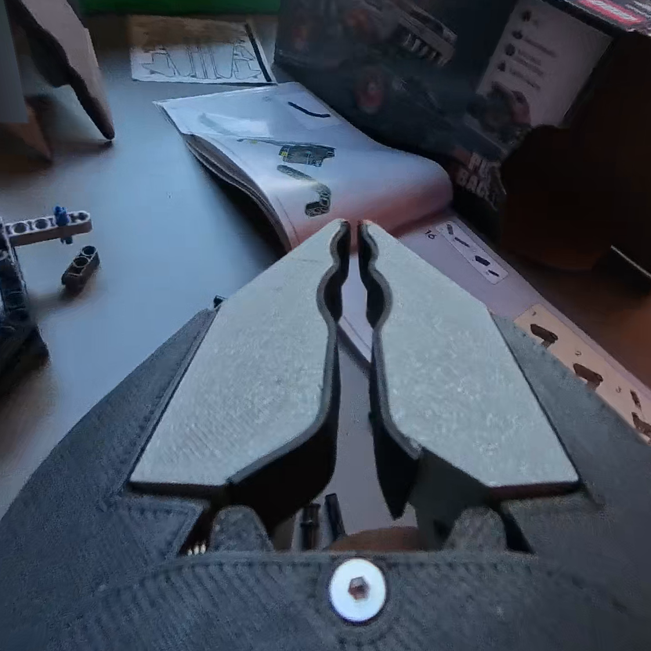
Input: Find the depth of point (67, 220).
Output: 0.214 m
Input: Check: point (366, 250) nearer than 0.068 m to camera? (Y/N)
Output: N
Input: Point (543, 510) vs point (600, 209), which is nearer the lens?
Output: point (543, 510)
